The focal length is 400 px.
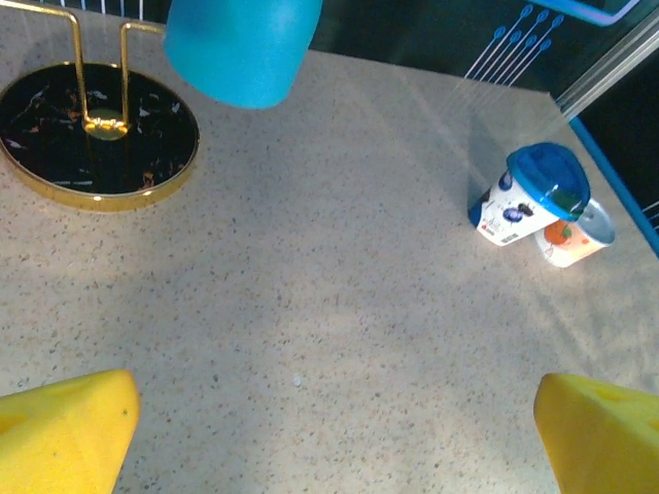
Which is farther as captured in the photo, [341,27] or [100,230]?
[341,27]

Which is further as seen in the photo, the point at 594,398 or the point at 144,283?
the point at 144,283

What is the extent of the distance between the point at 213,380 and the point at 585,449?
0.266 m

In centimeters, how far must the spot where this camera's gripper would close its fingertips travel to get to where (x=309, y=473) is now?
24.0

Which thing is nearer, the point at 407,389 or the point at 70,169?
the point at 70,169

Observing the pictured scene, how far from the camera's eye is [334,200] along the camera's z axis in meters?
0.429

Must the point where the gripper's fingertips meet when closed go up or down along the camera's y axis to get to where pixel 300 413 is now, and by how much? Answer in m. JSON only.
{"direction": "down", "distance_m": 0.095}

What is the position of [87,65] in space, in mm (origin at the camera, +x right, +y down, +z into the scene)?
(-223, -167, 365)

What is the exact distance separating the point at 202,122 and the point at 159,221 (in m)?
0.128

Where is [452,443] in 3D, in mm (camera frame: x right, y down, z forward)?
(107, 172, 347)

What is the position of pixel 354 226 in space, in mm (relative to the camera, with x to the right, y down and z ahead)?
(27, -20, 423)

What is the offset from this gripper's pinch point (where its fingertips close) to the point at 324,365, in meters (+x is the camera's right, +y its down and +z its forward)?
(-0.005, 0.066, 0.243)

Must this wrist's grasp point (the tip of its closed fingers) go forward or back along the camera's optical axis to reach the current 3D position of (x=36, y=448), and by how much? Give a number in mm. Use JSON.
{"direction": "back", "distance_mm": 29}

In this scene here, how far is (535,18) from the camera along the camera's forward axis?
23.99 inches

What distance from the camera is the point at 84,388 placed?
79 mm

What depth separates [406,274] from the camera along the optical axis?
1.373 feet

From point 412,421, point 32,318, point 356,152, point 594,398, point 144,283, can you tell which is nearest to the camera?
point 594,398

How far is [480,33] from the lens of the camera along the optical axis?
1.996ft

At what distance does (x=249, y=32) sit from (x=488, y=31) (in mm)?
529

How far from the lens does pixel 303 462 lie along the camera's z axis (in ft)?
0.963

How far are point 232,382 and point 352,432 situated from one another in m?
0.104

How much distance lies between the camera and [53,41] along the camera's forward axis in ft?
1.268

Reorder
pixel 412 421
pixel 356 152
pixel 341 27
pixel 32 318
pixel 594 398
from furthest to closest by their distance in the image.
pixel 341 27 → pixel 356 152 → pixel 412 421 → pixel 32 318 → pixel 594 398

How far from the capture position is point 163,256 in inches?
12.90

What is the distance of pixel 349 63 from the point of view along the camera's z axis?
1.857 feet

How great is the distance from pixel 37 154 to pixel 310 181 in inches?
9.42

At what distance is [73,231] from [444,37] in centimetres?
55.7
